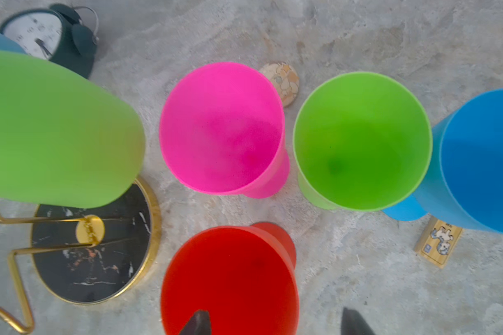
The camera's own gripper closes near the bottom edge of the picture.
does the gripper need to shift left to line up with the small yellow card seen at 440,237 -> No
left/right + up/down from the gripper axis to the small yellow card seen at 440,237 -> It's 18 centimetres to the right and 11 centimetres down.
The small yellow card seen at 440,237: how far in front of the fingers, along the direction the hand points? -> 17 centimetres or so.
